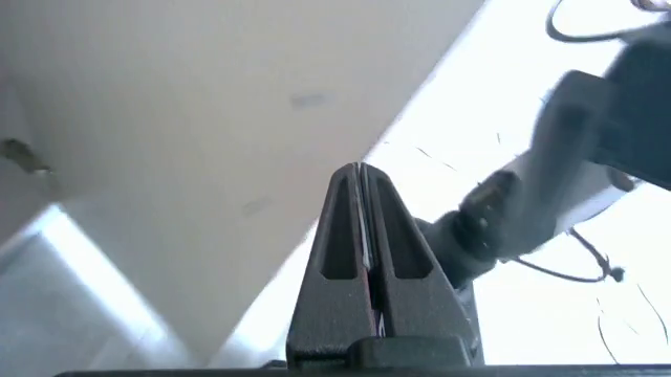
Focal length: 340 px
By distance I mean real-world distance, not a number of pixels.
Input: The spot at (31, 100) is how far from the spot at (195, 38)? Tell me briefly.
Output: Around 277 millimetres, point to point.
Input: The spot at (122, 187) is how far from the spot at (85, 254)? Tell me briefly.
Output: It's about 254 millimetres.
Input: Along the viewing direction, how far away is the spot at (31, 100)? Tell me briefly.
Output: Roughly 423 millimetres.
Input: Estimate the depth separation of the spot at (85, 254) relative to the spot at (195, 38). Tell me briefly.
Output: Depth difference is 347 millimetres.
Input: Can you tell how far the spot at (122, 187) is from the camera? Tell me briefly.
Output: It's 516 millimetres away.
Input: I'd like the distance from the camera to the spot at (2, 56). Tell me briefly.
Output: 371 millimetres, roughly.
